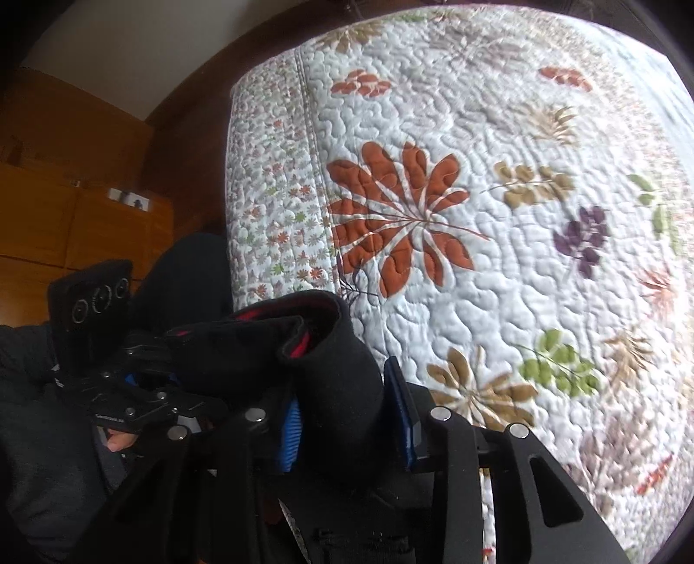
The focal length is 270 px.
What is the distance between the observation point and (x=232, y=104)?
1.249 feet

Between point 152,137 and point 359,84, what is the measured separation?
2568mm

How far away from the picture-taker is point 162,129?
157.8 centimetres

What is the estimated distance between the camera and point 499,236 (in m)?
0.21

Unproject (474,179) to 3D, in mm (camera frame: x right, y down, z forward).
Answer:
(127, -115, 225)

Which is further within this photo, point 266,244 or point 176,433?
point 266,244

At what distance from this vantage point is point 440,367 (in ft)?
0.75

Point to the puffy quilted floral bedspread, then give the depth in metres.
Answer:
(499, 260), 0.215 metres

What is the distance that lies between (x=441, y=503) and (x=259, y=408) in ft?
0.21

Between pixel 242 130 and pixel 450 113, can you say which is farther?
pixel 242 130

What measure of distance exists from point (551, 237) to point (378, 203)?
0.596 ft

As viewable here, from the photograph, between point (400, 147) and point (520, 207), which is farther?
point (400, 147)

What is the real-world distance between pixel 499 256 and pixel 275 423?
228 mm

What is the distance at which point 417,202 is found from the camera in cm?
24.3

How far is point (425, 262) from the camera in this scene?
23.7 cm

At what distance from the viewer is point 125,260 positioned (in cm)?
16.9

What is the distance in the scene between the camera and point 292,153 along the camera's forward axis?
303mm

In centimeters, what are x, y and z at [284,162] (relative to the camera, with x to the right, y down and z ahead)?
(-8.0, -17.1, 30.5)
